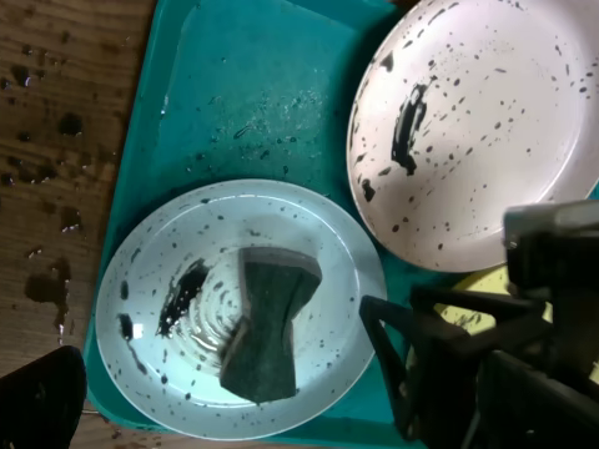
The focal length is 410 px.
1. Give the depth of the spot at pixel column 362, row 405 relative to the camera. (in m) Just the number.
0.329
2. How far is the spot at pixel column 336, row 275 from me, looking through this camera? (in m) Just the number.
0.286
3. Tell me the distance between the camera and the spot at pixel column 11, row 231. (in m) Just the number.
0.230
